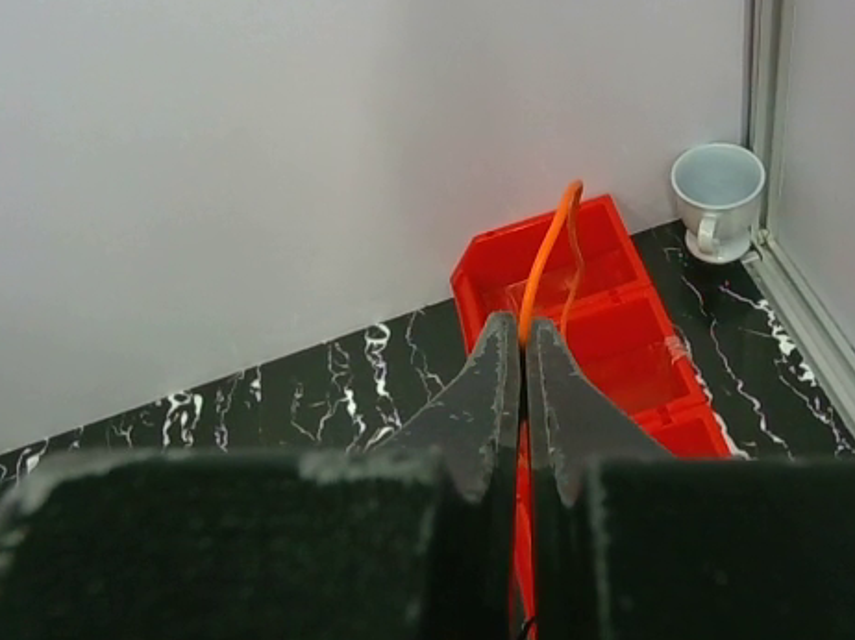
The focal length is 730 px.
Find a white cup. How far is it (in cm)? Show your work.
Position in the image: (718, 180)
Opposite edges: (718, 145), (718, 263)
Size in pixels = 263 − 145 = 118 px
True size ≈ 11.7 cm
Distance = focal length × true size ÷ size in pixels = 730 × 11.7 ÷ 118 = 72.4 cm
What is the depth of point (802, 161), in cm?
65.4
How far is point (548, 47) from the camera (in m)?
0.587
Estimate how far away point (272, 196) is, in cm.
61.5
